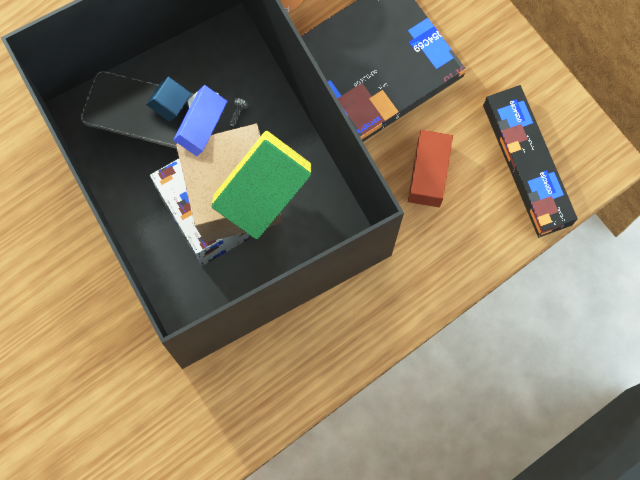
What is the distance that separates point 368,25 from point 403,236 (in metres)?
0.280

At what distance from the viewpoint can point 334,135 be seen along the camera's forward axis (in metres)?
1.523

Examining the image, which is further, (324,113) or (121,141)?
(121,141)

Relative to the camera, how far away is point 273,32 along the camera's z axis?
1.561m

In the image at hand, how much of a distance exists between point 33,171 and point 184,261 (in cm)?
23.1

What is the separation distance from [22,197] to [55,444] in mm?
319

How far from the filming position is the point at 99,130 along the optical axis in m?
1.631

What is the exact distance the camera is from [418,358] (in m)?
2.407

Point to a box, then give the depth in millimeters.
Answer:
(382, 60), 1627 millimeters

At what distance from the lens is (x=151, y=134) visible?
1.547m

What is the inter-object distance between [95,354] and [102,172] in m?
0.235

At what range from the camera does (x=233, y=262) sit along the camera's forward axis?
5.224 feet

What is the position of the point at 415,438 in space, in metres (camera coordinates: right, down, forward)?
(0.180, 0.375, 2.372)

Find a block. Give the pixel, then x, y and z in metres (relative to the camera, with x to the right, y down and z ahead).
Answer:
(200,120), at (-0.139, -0.139, 1.461)

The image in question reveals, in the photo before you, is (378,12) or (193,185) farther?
(378,12)

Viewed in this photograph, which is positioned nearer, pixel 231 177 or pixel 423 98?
pixel 231 177

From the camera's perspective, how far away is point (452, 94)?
1.649 m

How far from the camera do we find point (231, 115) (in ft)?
5.370

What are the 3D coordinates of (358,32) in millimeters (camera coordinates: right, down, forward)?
(50, -270, 1636)
